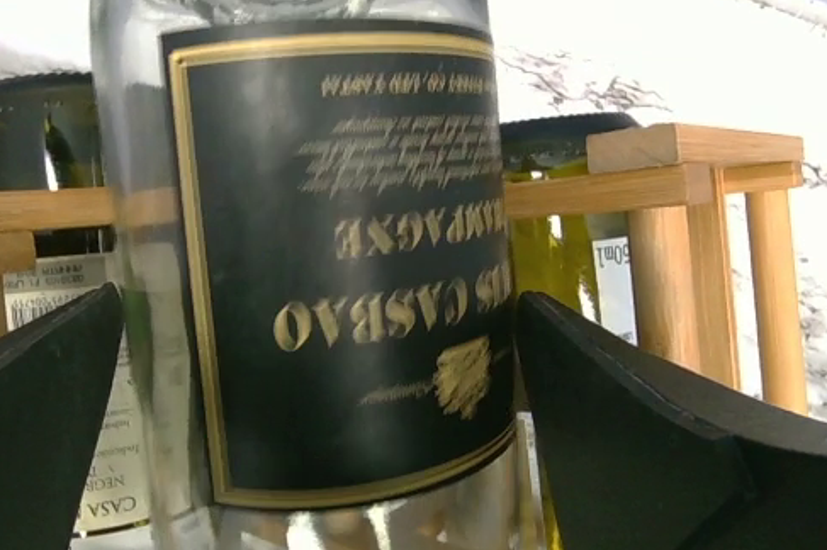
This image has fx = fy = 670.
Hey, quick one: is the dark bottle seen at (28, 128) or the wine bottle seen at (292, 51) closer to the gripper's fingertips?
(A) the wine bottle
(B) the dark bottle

A

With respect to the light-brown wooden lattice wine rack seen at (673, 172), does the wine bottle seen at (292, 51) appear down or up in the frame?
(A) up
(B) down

A

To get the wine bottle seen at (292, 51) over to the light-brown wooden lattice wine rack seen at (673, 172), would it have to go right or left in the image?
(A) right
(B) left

A

